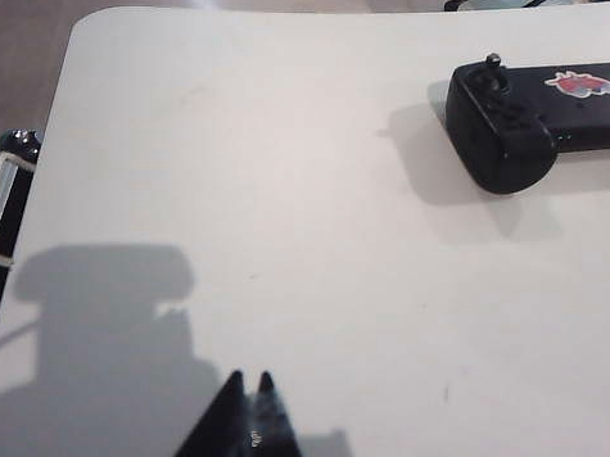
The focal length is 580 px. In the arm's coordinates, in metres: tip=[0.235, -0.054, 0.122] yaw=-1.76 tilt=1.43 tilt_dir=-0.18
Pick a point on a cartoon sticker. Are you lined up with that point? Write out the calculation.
Cartoon sticker: at (578, 85)
Going straight down, the gripper lands: below the image
Gap right in the image ≈ 0.204 m
Gap up in the image ≈ 0.323 m
Image right, in the arm's axes = (cos(yaw), sin(yaw)) = (cos(-1.76), sin(-1.76)) = (-0.188, -0.982)
Image up, in the arm's axes = (-sin(yaw), cos(yaw)) = (0.982, -0.188)
Move = gap right × image right + gap up × image up = 0.204 × (-0.188, -0.982) + 0.323 × (0.982, -0.188) = (0.279, -0.261) m
New position = tip + move = (0.235, -0.054) + (0.279, -0.261) = (0.514, -0.315) m
Distance to move = √(0.279² + (-0.261)²) = 0.382 m
Lined up (within 0.02 m)? 0.382 ≥ 0.02, so no
